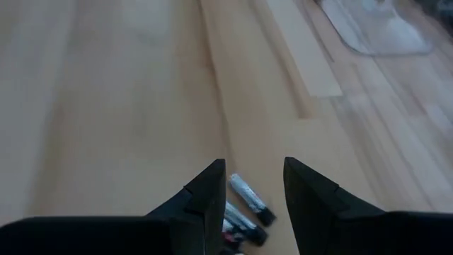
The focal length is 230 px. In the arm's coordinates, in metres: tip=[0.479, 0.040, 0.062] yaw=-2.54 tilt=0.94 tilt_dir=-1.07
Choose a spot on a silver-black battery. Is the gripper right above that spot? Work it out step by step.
Silver-black battery: at (257, 205)
Going straight down, the gripper lands at: (230, 204)
Gap right in the image ≈ 0.018 m
Gap up in the image ≈ -0.002 m
Image right, in the arm's axes = (cos(yaw), sin(yaw)) = (cos(-2.54), sin(-2.54)) = (-0.824, -0.566)
Image up, in the arm's axes = (-sin(yaw), cos(yaw)) = (0.566, -0.824)
Move = gap right × image right + gap up × image up = 0.018 × (-0.824, -0.566) + (-0.002) × (0.566, -0.824) = (-0.016, -0.009) m
New position = tip + move = (0.479, 0.040) + (-0.016, -0.009) = (0.463, 0.031) m
Distance to move = √((-0.016)² + (-0.009)²) = 0.018 m
Lined up (within 0.02 m)? 0.018 < 0.02, so yes
